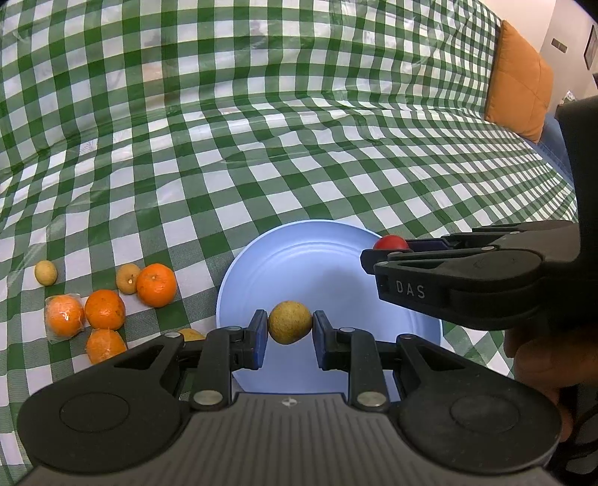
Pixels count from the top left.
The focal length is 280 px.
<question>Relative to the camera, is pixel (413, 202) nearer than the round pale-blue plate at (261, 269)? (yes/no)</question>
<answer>no</answer>
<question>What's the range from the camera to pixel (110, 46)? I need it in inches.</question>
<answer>10 in</answer>
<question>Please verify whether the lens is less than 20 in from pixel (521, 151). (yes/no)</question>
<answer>no</answer>
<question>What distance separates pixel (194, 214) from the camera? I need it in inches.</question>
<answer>11 in</answer>
